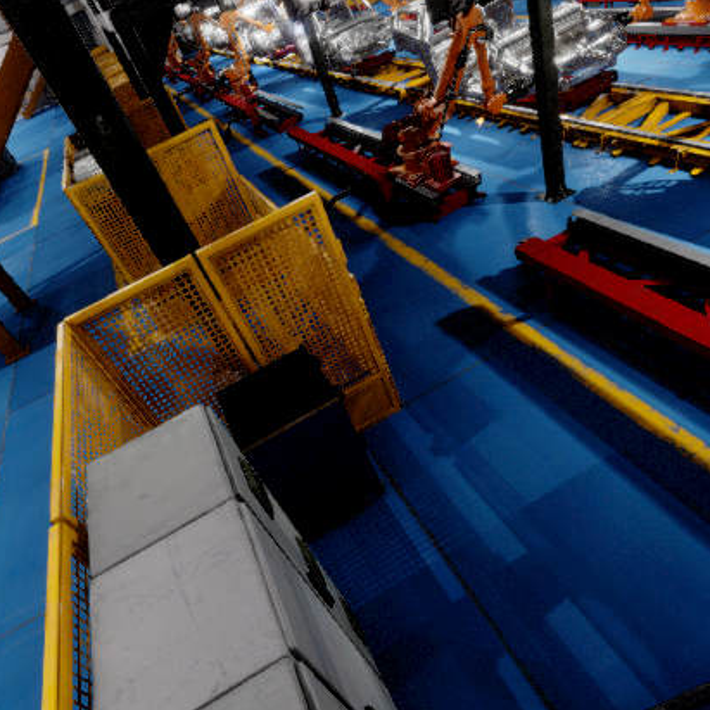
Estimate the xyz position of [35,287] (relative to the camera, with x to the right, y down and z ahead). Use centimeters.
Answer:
(-667, -135, 1188)

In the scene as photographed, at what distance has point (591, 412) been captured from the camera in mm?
4610

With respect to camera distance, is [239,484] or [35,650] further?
[35,650]

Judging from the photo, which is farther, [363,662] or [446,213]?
[446,213]

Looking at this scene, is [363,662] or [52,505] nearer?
[52,505]

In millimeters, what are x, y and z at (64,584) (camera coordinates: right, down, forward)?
(-1056, 842, 1957)

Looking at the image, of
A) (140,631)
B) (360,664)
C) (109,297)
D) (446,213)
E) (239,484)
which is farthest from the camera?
(446,213)

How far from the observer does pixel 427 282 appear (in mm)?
7033

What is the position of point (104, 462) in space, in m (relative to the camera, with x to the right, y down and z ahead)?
(-1.15, 0.50, 2.51)

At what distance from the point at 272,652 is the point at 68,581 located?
37.2 inches

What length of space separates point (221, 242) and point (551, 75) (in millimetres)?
4874

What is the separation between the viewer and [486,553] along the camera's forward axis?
391 cm

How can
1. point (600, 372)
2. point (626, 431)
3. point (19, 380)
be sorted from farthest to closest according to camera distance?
point (19, 380) → point (600, 372) → point (626, 431)

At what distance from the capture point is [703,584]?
328 centimetres

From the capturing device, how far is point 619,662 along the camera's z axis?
3.09 metres

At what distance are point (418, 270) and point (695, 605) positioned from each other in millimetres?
5031

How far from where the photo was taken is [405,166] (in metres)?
8.91

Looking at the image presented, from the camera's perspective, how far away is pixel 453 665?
11.1 ft

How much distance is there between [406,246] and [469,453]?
13.2ft

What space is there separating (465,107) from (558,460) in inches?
354

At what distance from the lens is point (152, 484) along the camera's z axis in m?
2.28

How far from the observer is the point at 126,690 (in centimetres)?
158

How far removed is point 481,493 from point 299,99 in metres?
15.4
